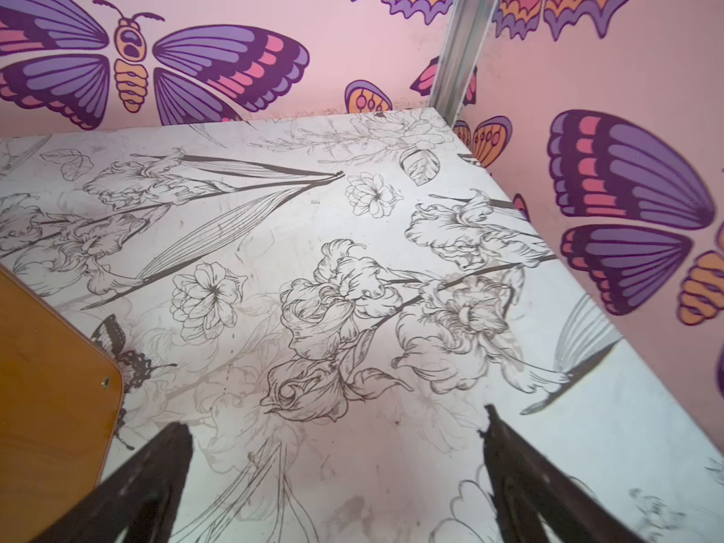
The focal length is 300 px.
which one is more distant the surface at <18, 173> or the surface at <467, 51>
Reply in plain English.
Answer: That would be the surface at <467, 51>.
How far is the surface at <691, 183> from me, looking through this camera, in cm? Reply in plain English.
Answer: Its depth is about 23.2cm.
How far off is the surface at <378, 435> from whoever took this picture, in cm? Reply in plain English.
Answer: About 18.1cm.
